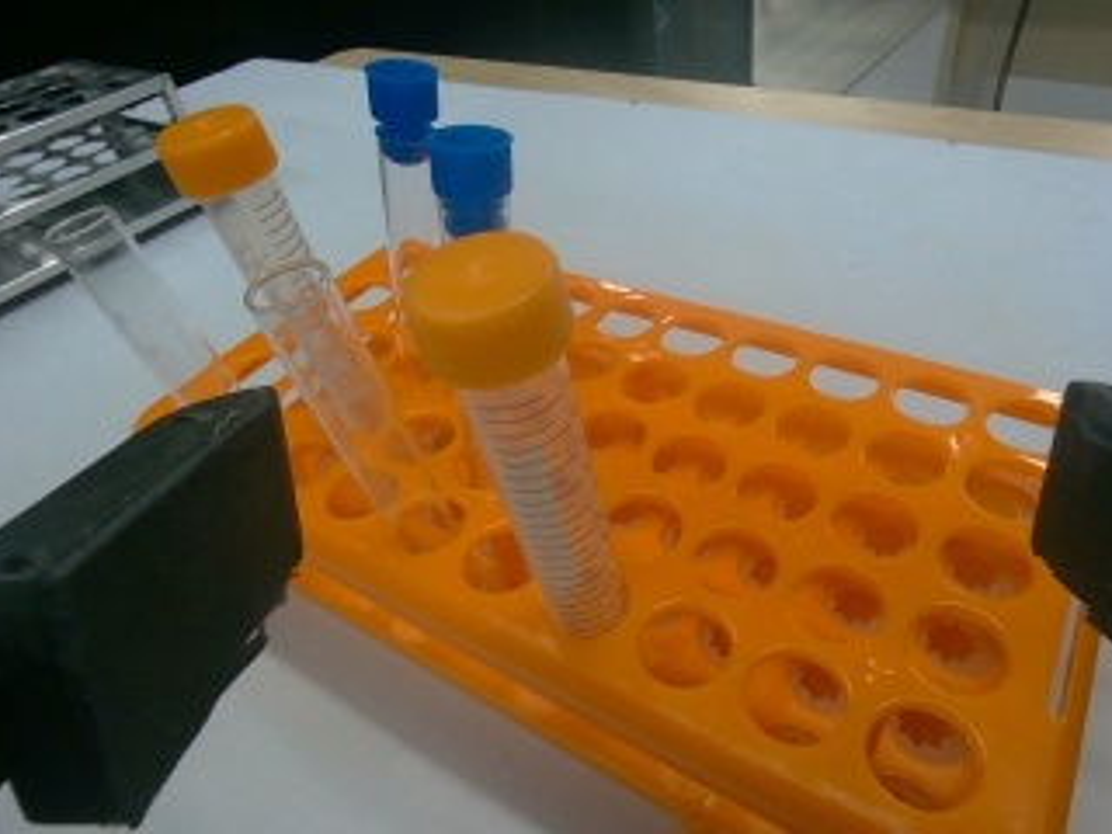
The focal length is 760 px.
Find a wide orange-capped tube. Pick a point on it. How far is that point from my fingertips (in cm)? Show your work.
Where the fingertips would meet: pixel (669, 460), depth ~ 11.2 cm
Wide orange-capped tube: pixel (213, 147), depth ~ 14.8 cm
Forward = object depth - fingertip depth = 14.8 - 11.2 = 3.6 cm
Right of the fingertips ~ -8.7 cm
Down from the fingertips ~ -5.9 cm
Total distance = sqrt(forward**2 + right**2 + down**2) = sqrt(3.6**2 + (-8.7)**2 + (-5.9)**2) = 11.1 cm
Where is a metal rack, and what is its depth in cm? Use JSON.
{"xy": [29, 147], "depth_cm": 38.0}
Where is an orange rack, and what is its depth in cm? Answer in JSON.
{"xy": [835, 686], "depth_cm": 14.0}
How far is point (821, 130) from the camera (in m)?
0.434
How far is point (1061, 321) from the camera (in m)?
0.282
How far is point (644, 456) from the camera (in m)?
0.183
